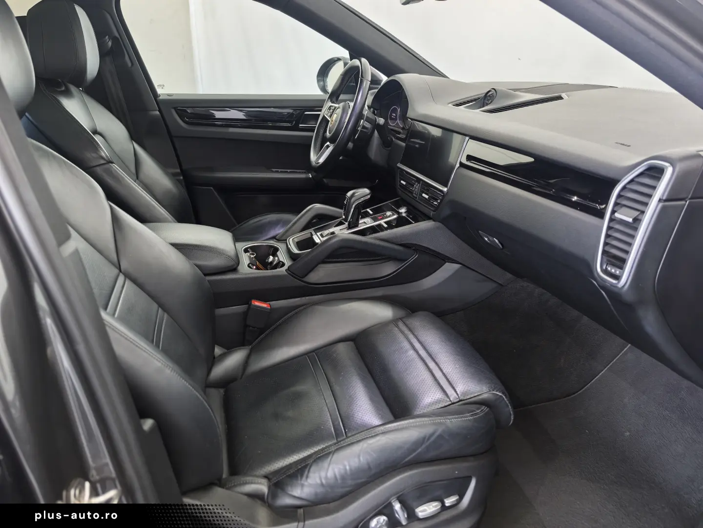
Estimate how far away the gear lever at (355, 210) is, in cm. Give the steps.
Edges: (366, 188), (348, 228)
True size ≈ 11.8 cm
Apparent size = √((366 - 348)² + (228 - 188)²) = 44 px
Focal length ≈ 550 px
Depth = focal length · true size / apparent size = 550 · 11.8 / 44 = 147.5 cm
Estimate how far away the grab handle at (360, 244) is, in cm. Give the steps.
Edges: (288, 272), (413, 250)
True size ≈ 31.2 cm
Apparent size = √((413 - 288)² + (272 - 250)²) = 127 px
Depth = focal length · true size / apparent size = 550 · 31.2 / 127 = 135.1 cm
